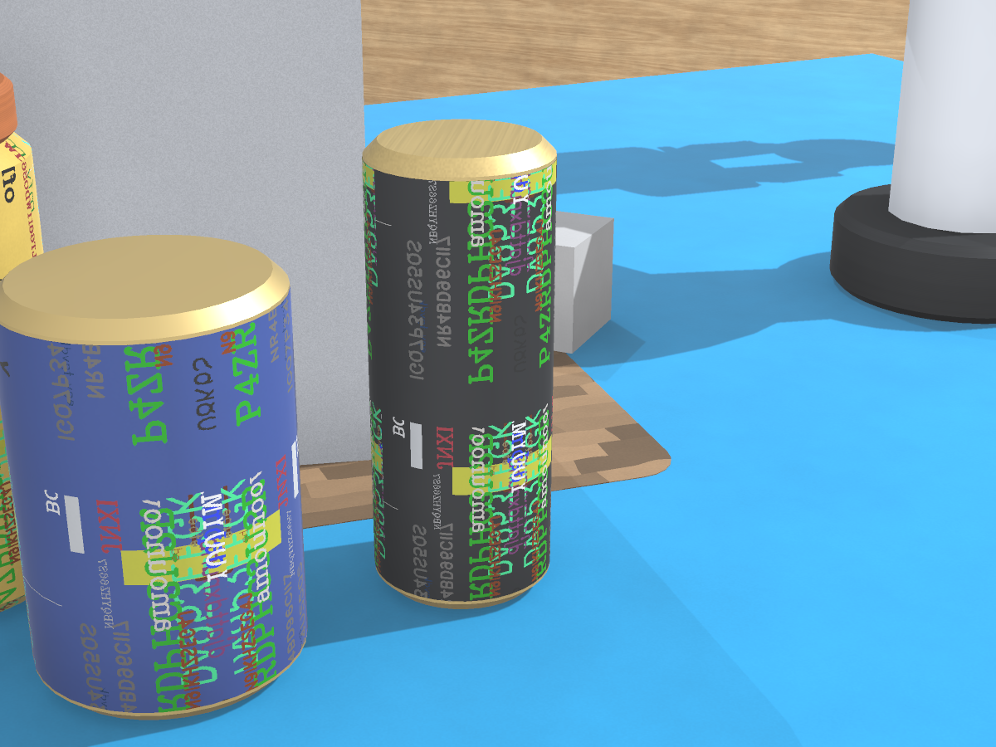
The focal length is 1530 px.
more distant: the spot at pixel <303, 45> or the can seen at <461, 357> ... The spot at pixel <303, 45>.
the spot at pixel <938, 176> depth value ... 67.1 cm.
the spot at pixel <803, 7> depth value ... 332.4 cm.
the spot at pixel <516, 141> observed depth ... 41.2 cm.
